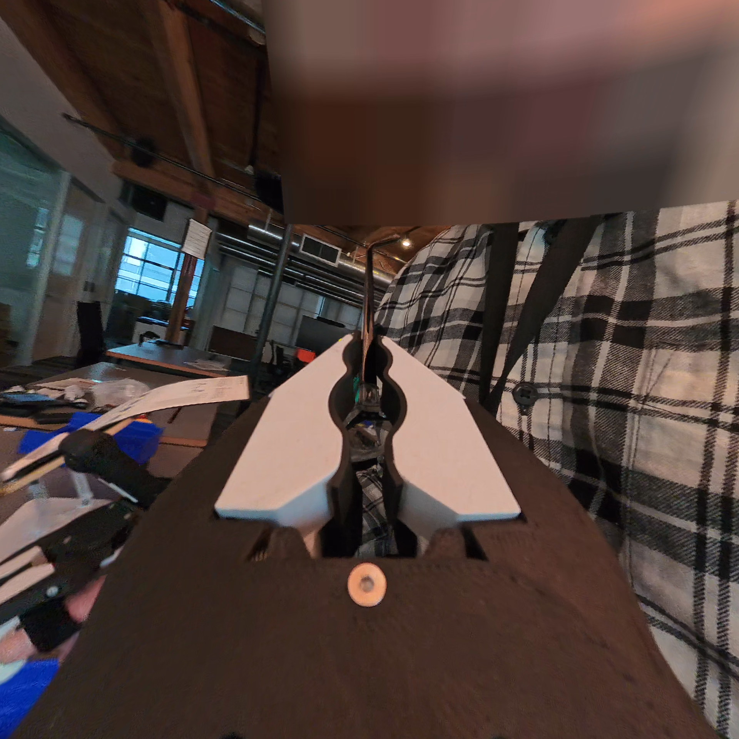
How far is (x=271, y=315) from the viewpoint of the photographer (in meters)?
1.549

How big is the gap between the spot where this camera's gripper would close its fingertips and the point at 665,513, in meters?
0.171

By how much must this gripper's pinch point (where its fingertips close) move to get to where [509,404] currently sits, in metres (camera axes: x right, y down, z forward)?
(0.104, 0.041, 0.078)

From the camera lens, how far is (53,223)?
12.249 ft

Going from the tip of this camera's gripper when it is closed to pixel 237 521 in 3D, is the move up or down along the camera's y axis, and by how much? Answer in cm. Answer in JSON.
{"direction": "down", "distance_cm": 4.6}

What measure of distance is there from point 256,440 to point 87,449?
27.6 centimetres

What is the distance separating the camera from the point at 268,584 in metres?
0.049

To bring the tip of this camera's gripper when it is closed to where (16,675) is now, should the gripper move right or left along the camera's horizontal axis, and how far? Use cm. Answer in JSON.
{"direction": "left", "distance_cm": 46.0}

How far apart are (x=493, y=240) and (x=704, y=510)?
0.763 ft

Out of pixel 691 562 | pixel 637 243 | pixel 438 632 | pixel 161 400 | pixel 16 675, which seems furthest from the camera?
pixel 161 400

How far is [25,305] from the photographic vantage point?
12.212ft

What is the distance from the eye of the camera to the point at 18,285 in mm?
3541

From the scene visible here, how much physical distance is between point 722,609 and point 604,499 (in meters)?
0.058

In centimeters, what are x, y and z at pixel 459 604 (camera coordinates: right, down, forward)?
(1.4, 3.6, 4.7)

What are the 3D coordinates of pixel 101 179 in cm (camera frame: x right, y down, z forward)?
(-379.3, -269.3, 438.7)

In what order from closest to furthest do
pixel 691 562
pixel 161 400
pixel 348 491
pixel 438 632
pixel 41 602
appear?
pixel 438 632, pixel 348 491, pixel 691 562, pixel 41 602, pixel 161 400

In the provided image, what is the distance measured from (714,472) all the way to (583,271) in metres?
0.138

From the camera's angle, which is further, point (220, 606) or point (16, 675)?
point (16, 675)

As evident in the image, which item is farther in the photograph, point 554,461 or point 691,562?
point 554,461

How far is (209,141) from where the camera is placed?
4.115 m

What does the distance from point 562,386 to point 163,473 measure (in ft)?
3.948

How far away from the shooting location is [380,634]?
4.4 cm

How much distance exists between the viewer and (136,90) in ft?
11.373

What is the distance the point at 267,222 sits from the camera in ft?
16.389

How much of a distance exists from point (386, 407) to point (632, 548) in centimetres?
17.3

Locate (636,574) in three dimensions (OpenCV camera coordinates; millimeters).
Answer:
(145, 111, 168)

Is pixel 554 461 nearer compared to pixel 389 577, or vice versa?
pixel 389 577
